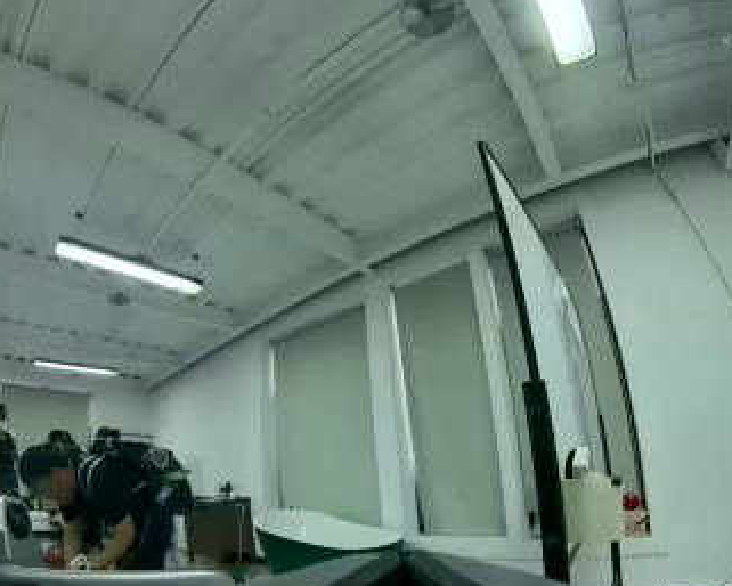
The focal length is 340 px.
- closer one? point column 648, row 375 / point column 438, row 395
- Point column 648, row 375
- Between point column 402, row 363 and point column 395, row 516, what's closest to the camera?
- Point column 395, row 516
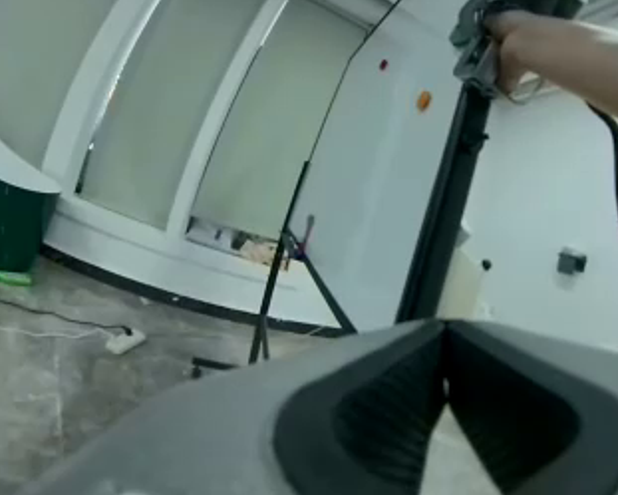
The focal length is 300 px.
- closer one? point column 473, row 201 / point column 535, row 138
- Point column 535, row 138
